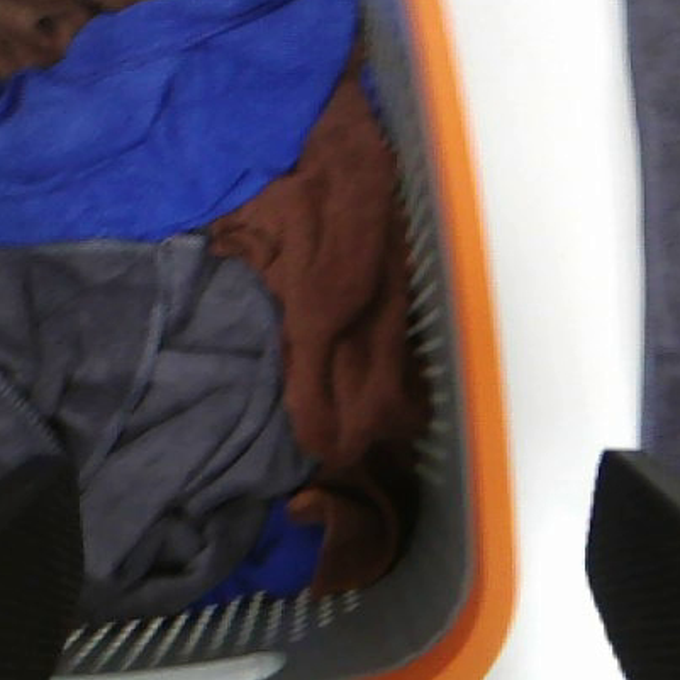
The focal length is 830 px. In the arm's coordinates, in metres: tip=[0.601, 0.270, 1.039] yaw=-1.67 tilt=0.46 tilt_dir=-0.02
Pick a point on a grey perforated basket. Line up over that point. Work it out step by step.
Grey perforated basket: pixel (253, 652)
Spot straight below the gripper: (344, 424)
Offset right in the image ≈ -0.031 m
Offset up in the image ≈ -0.078 m
Image right, in the arm's axes = (cos(yaw), sin(yaw)) = (cos(-1.67), sin(-1.67)) = (-0.099, -0.995)
Image up, in the arm's axes = (-sin(yaw), cos(yaw)) = (0.995, -0.099)
Move = offset right * image right + offset up * image up = -0.031 * (-0.099, -0.995) + (-0.078) * (0.995, -0.099) = (-0.075, 0.039) m
Target = tip + move = (0.601, 0.270) + (-0.075, 0.039) = (0.526, 0.309) m
Distance to move = sqrt((-0.075)^2 + 0.039^2) = 0.085 m
Lined up already (within 0.02 m)? 0.085 >= 0.02, so no
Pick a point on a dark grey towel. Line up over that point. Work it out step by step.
Dark grey towel: pixel (128, 356)
Spot straight below the gripper: (344, 424)
Offset right in the image ≈ -0.101 m
Offset up in the image ≈ 0.026 m
Image right, in the arm's axes = (cos(yaw), sin(yaw)) = (cos(-1.67), sin(-1.67)) = (-0.099, -0.995)
Image up, in the arm's axes = (-sin(yaw), cos(yaw)) = (0.995, -0.099)
Move = offset right * image right + offset up * image up = -0.101 * (-0.099, -0.995) + 0.026 * (0.995, -0.099) = (0.036, 0.098) m
Target = tip + move = (0.601, 0.270) + (0.036, 0.098) = (0.637, 0.368) m
Distance to move = sqrt(0.036^2 + 0.098^2) = 0.104 m
Lined up already (within 0.02 m)? 0.104 >= 0.02, so no
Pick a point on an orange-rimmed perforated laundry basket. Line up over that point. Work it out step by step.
Orange-rimmed perforated laundry basket: pixel (377, 660)
Spot straight below the gripper: (344, 424)
Offset right in the image ≈ 0.011 m
Offset up in the image ≈ -0.065 m
Image right, in the arm's axes = (cos(yaw), sin(yaw)) = (cos(-1.67), sin(-1.67)) = (-0.099, -0.995)
Image up, in the arm's axes = (-sin(yaw), cos(yaw)) = (0.995, -0.099)
Move = offset right * image right + offset up * image up = 0.011 * (-0.099, -0.995) + (-0.065) * (0.995, -0.099) = (-0.066, -0.005) m
Target = tip + move = (0.601, 0.270) + (-0.066, -0.005) = (0.535, 0.265) m
Distance to move = sqrt((-0.066)^2 + (-0.005)^2) = 0.066 m
Lined up already (within 0.02 m)? 0.066 >= 0.02, so no
